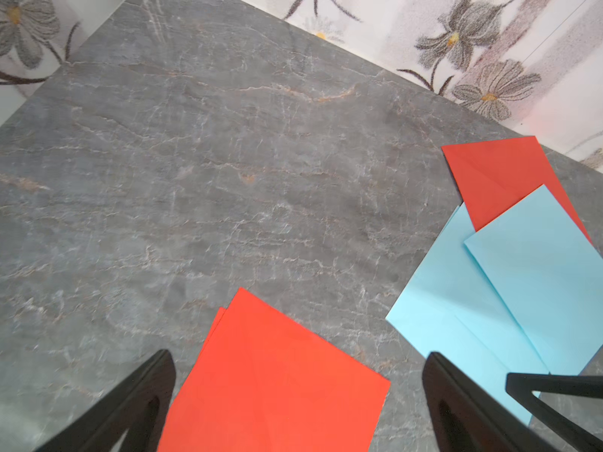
What is the direct line distance between point (67, 24) and point (545, 278) in centimeters? Round it.
73 centimeters
what depth is point (291, 95) at
Give it in centimeters. Round it.
36 centimeters
Out of point (545, 278) and point (46, 389), which is closer in?
point (46, 389)
Need depth of point (488, 306) from the camera. Give it in centimeters. Round it.
33 centimeters
Are the camera and point (67, 24) separated by more than 70 centimeters? (Y/N)
N
Find the distance between point (91, 121) and the camera. Give it in centimeters. Round it.
30 centimeters
I want to know how far point (9, 94) is from the camera. Give it in centimeters. Round it.
29 centimeters
